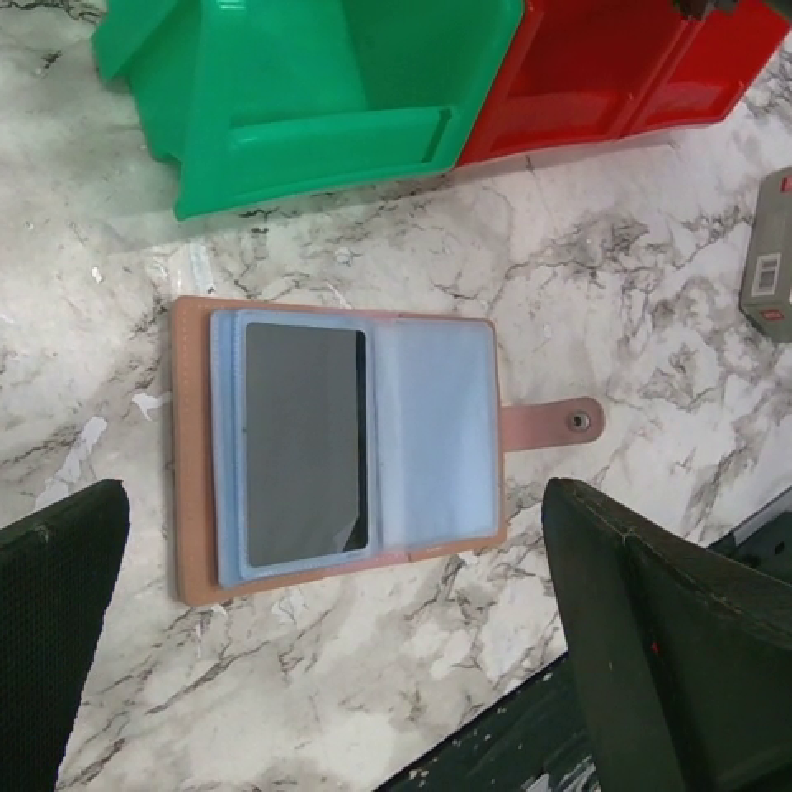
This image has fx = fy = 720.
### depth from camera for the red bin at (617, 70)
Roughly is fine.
It's roughly 34 centimetres from the lens.

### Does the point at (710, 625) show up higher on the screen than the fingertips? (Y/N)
N.

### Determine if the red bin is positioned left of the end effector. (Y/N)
N

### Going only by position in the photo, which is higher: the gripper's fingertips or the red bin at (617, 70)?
In the photo, the red bin at (617, 70) appears higher than the gripper's fingertips.

